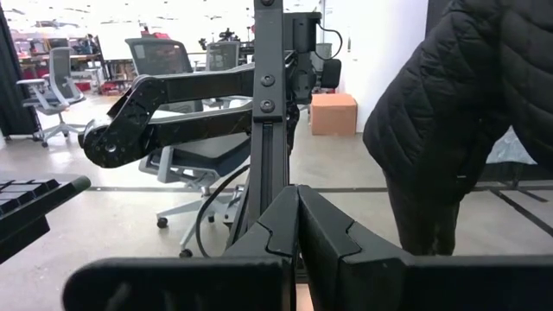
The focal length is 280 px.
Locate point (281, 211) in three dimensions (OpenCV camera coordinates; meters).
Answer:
(0.002, 0.016, 0.080)

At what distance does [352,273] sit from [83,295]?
4.3 cm

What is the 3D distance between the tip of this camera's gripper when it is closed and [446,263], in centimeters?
7.6

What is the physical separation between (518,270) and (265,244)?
4.3 centimetres

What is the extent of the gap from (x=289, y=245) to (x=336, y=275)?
12 millimetres

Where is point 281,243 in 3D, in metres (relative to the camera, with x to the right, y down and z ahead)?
(0.001, 0.020, 0.063)

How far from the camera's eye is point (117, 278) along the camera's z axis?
0.034 m

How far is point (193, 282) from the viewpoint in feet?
0.112

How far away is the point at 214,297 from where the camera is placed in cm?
3.5

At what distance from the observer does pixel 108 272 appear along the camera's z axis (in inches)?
1.34

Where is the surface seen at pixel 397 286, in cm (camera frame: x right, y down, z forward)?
(1.6, 1.7, 3.7)

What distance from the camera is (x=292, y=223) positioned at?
73mm

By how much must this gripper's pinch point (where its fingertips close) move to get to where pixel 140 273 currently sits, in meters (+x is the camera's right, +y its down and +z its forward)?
(-0.027, -0.004, -0.075)

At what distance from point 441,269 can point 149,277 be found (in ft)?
0.117

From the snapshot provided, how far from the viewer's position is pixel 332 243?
6.4 centimetres

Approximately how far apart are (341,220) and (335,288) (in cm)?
1.8

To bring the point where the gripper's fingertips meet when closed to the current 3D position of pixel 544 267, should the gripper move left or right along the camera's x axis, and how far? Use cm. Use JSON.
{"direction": "right", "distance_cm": 2.3}

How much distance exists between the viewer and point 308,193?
0.094 meters

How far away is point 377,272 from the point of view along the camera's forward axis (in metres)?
0.044

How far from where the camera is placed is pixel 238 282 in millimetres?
34
